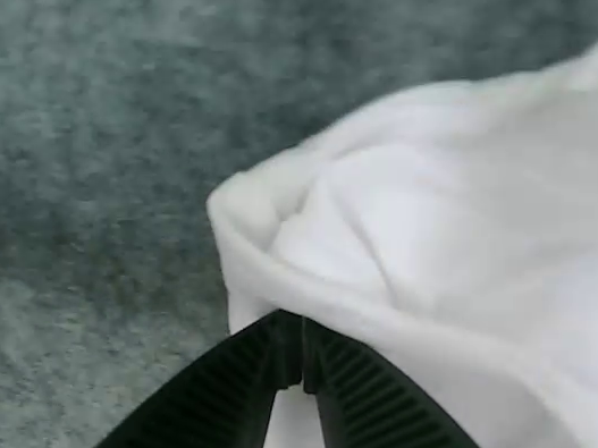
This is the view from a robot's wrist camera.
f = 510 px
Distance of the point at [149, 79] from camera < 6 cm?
No
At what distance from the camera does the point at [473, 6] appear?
9.8 cm
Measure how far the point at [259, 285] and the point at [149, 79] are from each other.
5.1 cm
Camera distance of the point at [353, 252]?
11.6 cm
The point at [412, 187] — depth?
10.9 cm
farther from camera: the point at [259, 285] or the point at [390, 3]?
The point at [259, 285]
